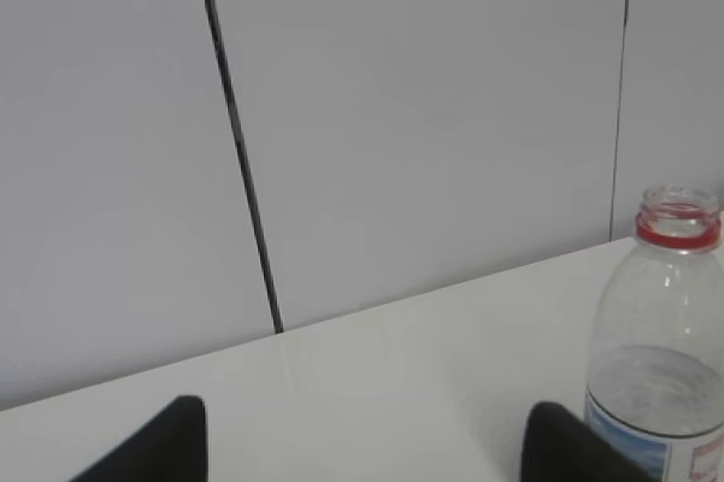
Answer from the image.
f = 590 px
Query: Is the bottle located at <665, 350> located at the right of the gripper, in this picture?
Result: yep
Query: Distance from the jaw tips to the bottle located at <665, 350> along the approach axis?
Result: 135 mm
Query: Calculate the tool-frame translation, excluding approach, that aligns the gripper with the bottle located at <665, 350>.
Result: right: 131 mm / down: 52 mm
